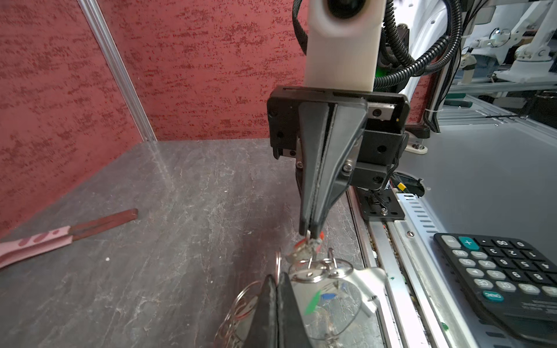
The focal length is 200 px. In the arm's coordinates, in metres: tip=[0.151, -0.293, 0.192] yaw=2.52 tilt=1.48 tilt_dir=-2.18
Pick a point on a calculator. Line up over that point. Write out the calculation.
Calculator: pixel (507, 277)
Spot straight below the gripper: below the image
Gap right in the image ≈ 0.263 m
Gap up in the image ≈ 0.081 m
Image right, in the arm's axes = (cos(yaw), sin(yaw)) = (cos(2.52), sin(2.52)) = (-0.813, 0.582)
Image up, in the arm's axes = (-sin(yaw), cos(yaw)) = (-0.582, -0.813)
Move = gap right × image right + gap up × image up = 0.263 × (-0.813, 0.582) + 0.081 × (-0.582, -0.813) = (-0.261, 0.087) m
Goal = tip + move = (0.151, -0.293) + (-0.261, 0.087) = (-0.110, -0.206) m
Length of the move = √((-0.261)² + 0.087²) = 0.275 m
Lined up before the move (within 0.02 m)? 0.275 ≥ 0.02, so no
